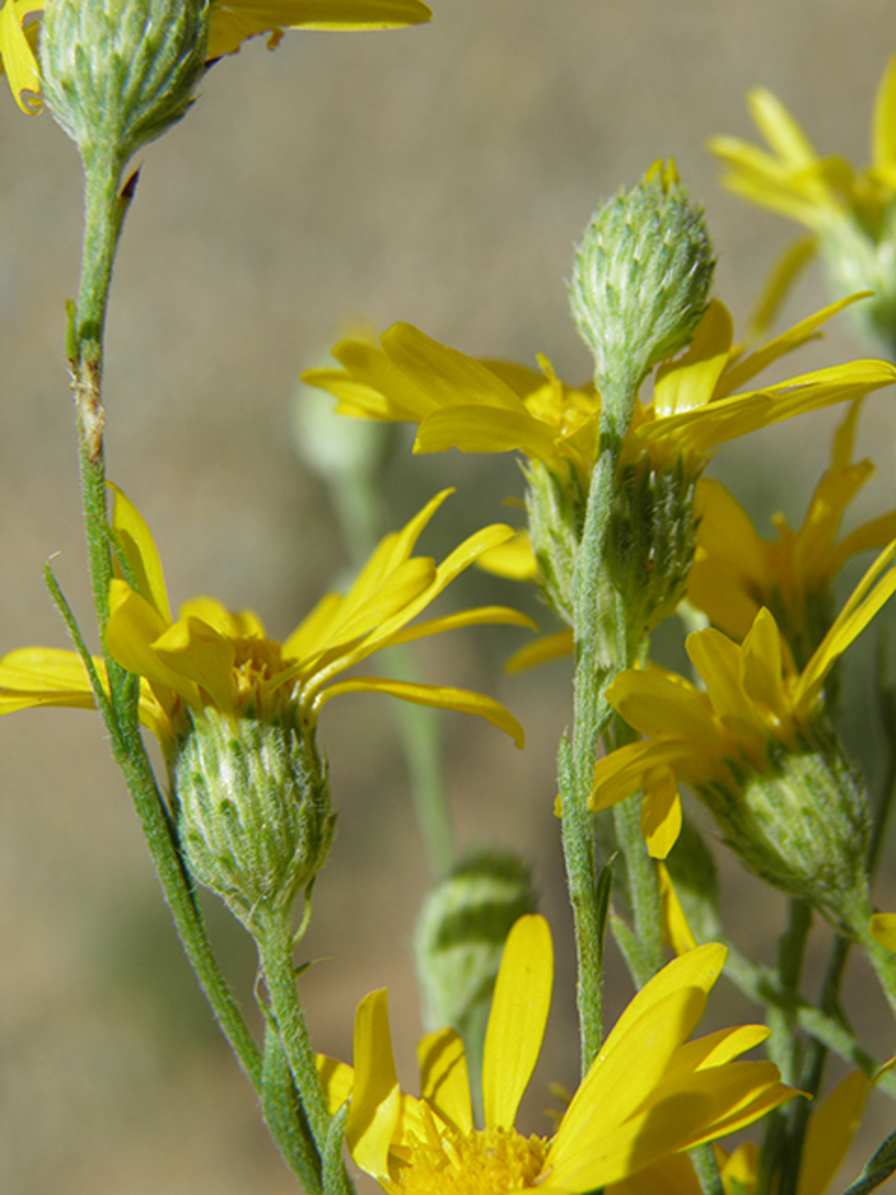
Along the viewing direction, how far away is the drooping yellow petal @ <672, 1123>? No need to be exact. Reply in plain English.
The depth is 8 cm.
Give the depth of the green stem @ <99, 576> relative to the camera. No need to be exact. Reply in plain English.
That's 9 cm.
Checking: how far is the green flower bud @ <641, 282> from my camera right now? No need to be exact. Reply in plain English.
Approximately 10 cm.
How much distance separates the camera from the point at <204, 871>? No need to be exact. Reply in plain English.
Somewhere near 10 cm.
